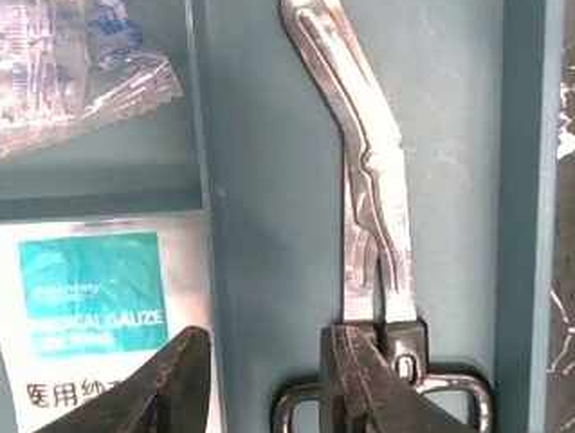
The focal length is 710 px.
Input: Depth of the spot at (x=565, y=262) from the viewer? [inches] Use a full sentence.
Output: Looking through the camera, the spot at (x=565, y=262) is about 7.4 inches away.
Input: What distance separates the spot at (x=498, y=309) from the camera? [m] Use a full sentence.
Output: Seen from the camera, the spot at (x=498, y=309) lies at a depth of 0.188 metres.
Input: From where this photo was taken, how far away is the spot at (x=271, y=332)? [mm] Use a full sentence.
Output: From the lens, the spot at (x=271, y=332) is about 189 millimetres away.
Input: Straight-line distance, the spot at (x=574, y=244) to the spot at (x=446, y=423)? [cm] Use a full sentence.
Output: As the crow flies, the spot at (x=574, y=244) to the spot at (x=446, y=423) is 11.5 centimetres.
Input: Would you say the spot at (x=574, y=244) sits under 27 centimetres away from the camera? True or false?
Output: True
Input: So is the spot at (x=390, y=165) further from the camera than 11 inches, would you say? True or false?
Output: False
